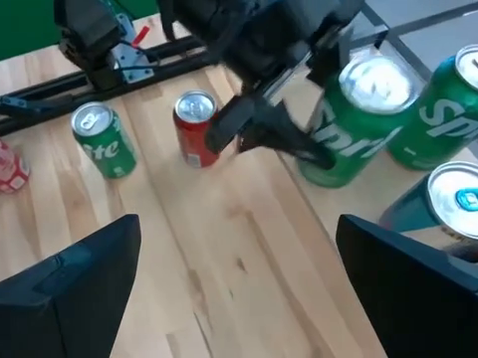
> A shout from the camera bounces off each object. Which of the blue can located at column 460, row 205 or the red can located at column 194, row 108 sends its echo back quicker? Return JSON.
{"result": "the blue can"}
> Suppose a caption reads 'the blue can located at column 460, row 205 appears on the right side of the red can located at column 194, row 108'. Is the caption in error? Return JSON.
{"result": "no"}
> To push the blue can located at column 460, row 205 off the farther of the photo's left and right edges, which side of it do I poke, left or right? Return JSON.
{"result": "right"}
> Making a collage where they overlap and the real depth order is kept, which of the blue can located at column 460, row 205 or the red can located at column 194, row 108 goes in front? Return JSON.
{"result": "the blue can"}
